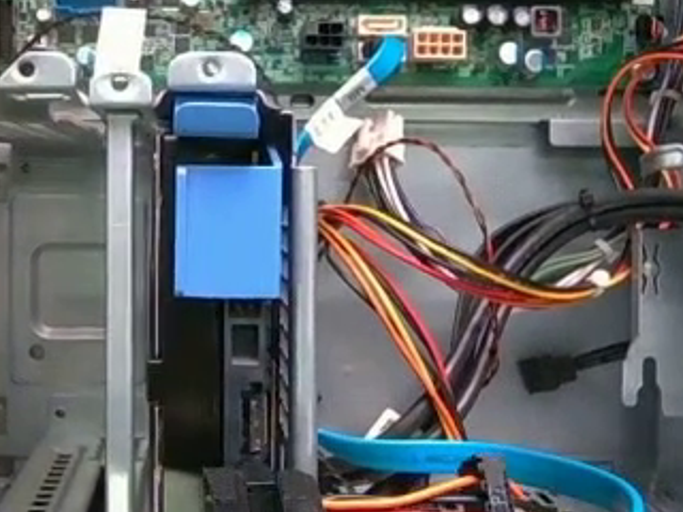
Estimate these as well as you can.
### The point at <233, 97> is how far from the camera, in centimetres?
16.4 cm

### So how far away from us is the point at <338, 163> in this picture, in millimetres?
318 mm

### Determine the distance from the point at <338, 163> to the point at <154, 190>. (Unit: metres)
0.155 m

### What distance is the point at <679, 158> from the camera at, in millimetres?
292 mm

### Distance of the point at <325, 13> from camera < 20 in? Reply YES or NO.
YES

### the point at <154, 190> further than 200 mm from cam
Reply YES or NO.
NO

